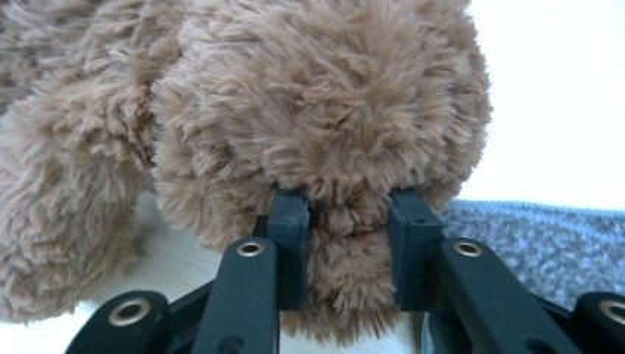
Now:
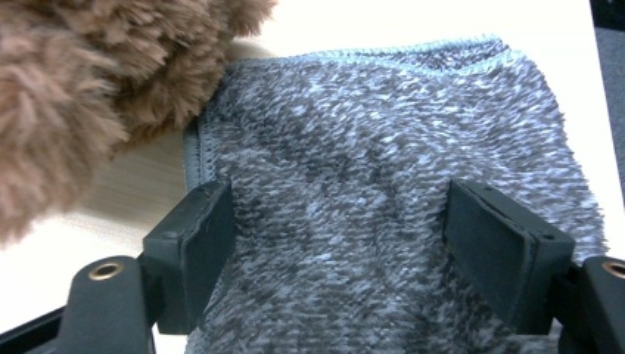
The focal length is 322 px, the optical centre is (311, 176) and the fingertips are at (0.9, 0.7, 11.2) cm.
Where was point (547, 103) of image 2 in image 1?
out of view
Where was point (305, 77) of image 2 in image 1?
[511, 232]
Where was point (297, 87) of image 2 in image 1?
[507, 241]
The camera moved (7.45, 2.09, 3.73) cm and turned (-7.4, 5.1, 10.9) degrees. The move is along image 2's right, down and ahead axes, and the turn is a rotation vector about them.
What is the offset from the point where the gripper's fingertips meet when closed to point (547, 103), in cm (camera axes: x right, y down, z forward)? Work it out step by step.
Same point in image 1: out of view, so can't triangulate
Estimated depth ≈ 10.4 cm
Right of the camera = (x − centre x) × depth ÷ focal length = (547 − 311) × 10.4 ÷ 322 = 7.6 cm
Down from the camera = (y − centre y) × depth ÷ focal length = (103 − 176) × 10.4 ÷ 322 = -2.4 cm
From the fingertips = (right, down, depth) − fingertips = (7.6, -2.4, 10.4) − (0.9, 0.7, 11.2) = (6.7, -3.1, -0.8) cm
Would closing now pinch that exact spot? no
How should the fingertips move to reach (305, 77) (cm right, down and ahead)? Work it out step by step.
Same point in image 1: (511, 232)
Lens distortion: small
Corrected for the turn = (511, 232) rotated by (7.4, -5.1, -10.9) degrees = (475, 155)
Disparity in x = 475 − 305 = 170 px
Pixels from centre = 475 − 311 = 164 px
Depth = (focal length × move right − pixels from centre × move ahead) ÷ disparity = (322 × 7.45 − 164 × 3.73) ÷ 170 = (2398.9 − 611.72) ÷ 170 = 1787.18 ÷ 170 = 10.5 cm
Right of the camera = (x − centre x) × depth ÷ focal length = (305 − 311) × 10.5 ÷ 322 = -0.2 cm
Down from the camera = (y − centre y) × depth ÷ focal length = (77 − 176) × 10.5 ÷ 322 = -3.2 cm
From the fingertips = (right, down, depth) − fingertips = (-0.2, -3.2, 10.5) − (0.9, 0.7, 11.2) = (-1.1, -3.9, -0.7) cm
Would closing now pinch that exact spot? no
